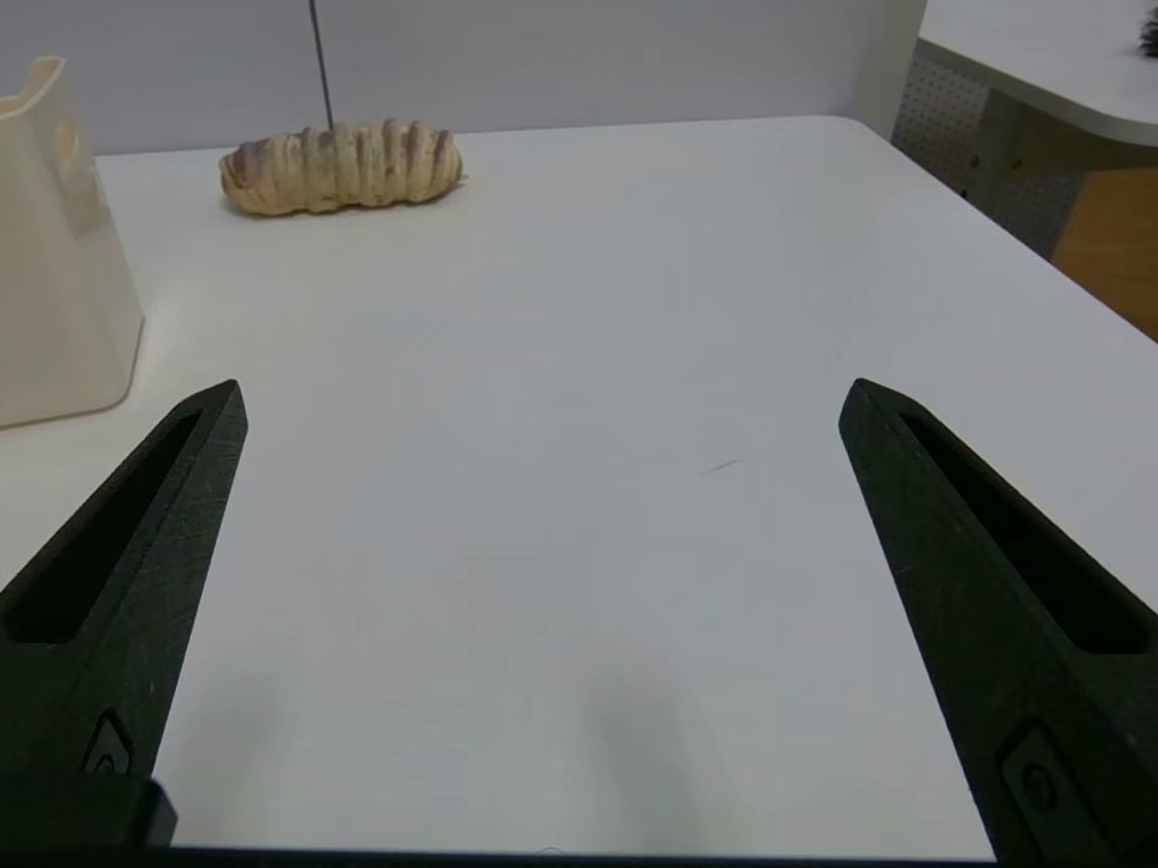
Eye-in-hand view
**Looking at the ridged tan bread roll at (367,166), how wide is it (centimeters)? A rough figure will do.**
5 centimeters

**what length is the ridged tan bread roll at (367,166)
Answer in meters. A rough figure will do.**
0.15 meters

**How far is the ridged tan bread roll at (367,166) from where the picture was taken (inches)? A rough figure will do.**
19 inches

